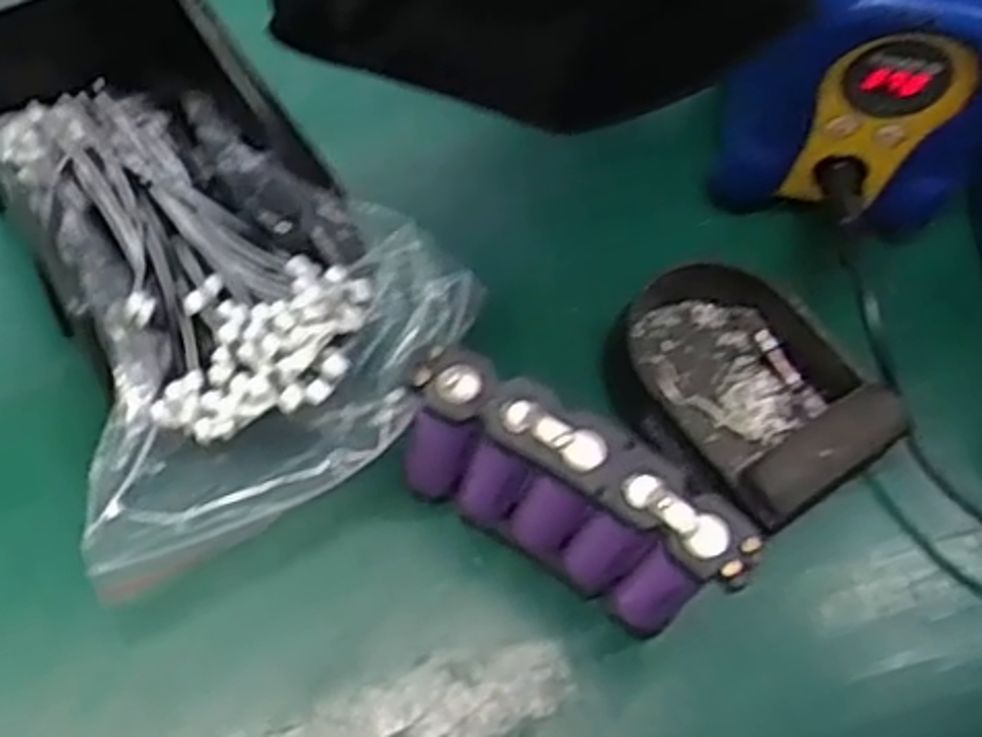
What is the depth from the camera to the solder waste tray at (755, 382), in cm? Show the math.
Edge pixels: (638, 292), (845, 482)
Actual size across the line of sight ≈ 10.7 cm
Size in the image = √((845 - 638)² + (482 - 292)²) = 281 px
Focal length ≈ 1160 px
Distance = focal length × actual size / size in the image = 1160 × 10.7 / 281 = 44.2 cm
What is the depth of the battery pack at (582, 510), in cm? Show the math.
Edge pixels: (414, 386), (736, 590)
Actual size across the line of sight ≈ 12.7 cm
Size in the image = √((736 - 414)² + (590 - 386)²) = 381 px
Distance = focal length × actual size / size in the image = 1160 × 12.7 / 381 = 38.7 cm
